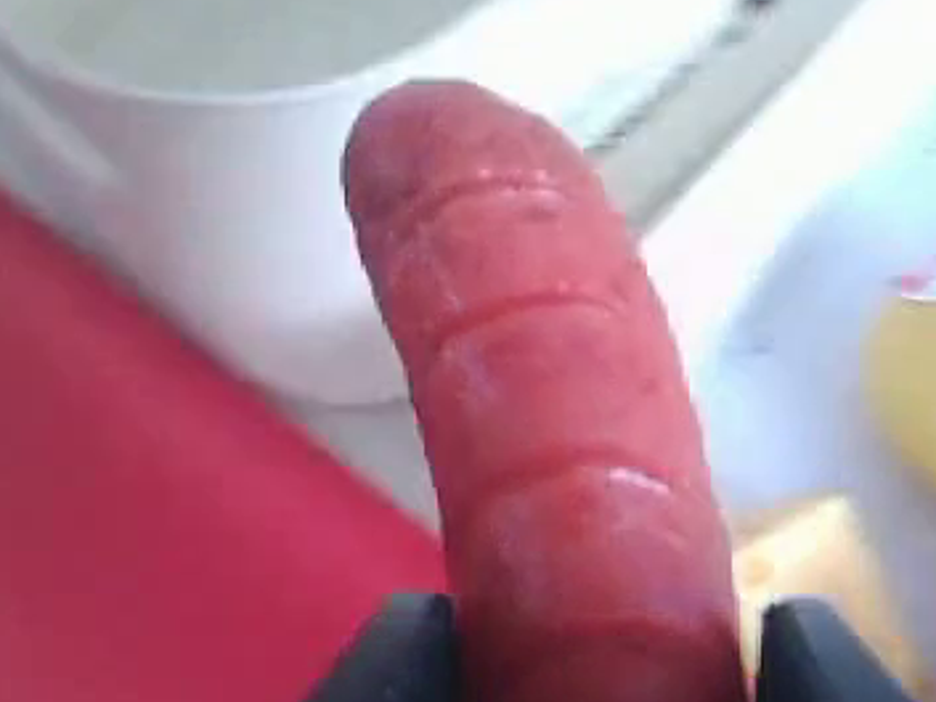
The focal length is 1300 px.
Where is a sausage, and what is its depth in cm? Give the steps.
Position in the image: (566, 621)
Edges: (447, 565), (719, 518)
Size in pixels = sqrt((719 - 447)^2 + (565 - 518)^2) = 276 px
Actual size: about 2.3 cm
Depth = focal length * actual size / size in pixels = 1300 * 2.3 / 276 = 10.8 cm
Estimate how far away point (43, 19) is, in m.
0.351
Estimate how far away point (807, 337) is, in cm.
33.4
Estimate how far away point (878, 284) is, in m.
0.341
